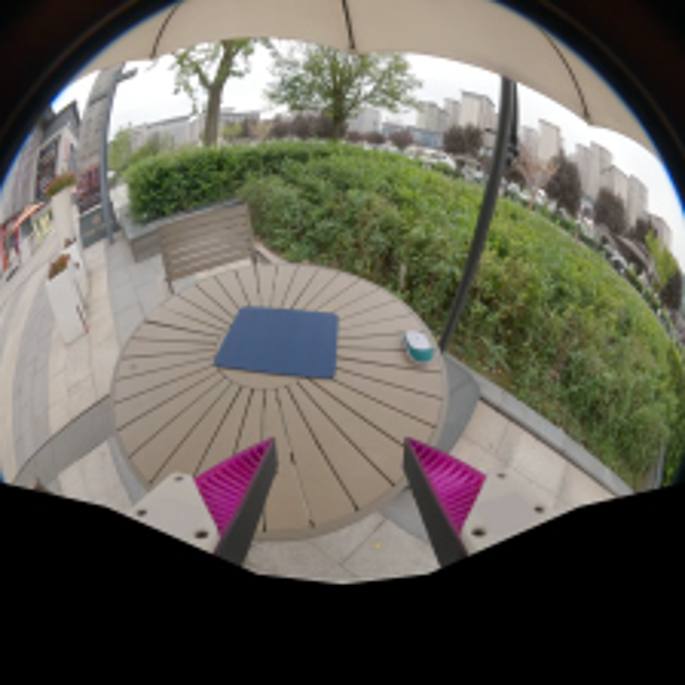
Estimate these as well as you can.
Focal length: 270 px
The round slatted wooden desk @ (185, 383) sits 0.464 meters from the camera.
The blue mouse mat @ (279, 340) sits 0.581 meters from the camera.
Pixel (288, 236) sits 2.409 meters from the camera.
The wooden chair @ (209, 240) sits 1.082 meters from the camera.
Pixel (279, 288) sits 0.745 meters from the camera.
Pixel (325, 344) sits 0.587 meters from the camera.
